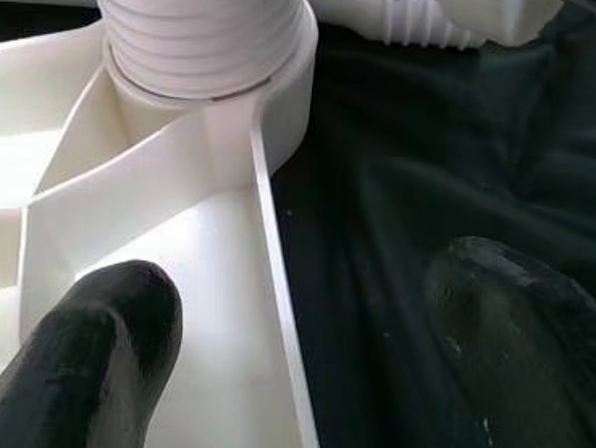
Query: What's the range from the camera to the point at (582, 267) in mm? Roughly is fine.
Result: approximately 167 millimeters
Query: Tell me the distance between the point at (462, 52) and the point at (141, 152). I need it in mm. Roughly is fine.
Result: approximately 112 millimeters
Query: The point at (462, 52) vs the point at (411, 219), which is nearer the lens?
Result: the point at (411, 219)
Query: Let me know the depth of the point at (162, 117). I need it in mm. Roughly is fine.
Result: approximately 165 millimeters
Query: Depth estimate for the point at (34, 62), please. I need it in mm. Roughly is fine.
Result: approximately 175 millimeters
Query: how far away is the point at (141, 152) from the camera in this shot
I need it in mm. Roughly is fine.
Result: approximately 157 millimeters
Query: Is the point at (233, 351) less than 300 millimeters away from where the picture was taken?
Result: yep
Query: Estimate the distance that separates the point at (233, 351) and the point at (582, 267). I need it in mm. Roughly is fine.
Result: approximately 88 millimeters
